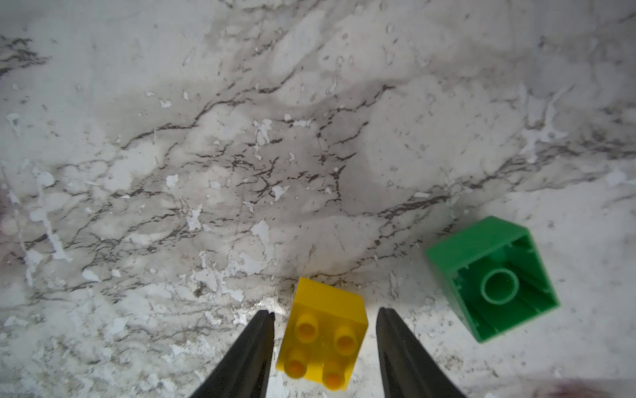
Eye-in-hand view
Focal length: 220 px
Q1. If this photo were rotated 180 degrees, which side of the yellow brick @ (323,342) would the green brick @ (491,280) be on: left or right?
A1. left

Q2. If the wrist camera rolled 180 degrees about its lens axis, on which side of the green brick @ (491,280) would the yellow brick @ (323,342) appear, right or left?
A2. right

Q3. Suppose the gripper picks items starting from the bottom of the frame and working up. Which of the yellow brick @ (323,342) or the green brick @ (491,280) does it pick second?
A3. the green brick

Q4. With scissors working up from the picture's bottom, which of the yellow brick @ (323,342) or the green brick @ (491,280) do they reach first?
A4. the yellow brick

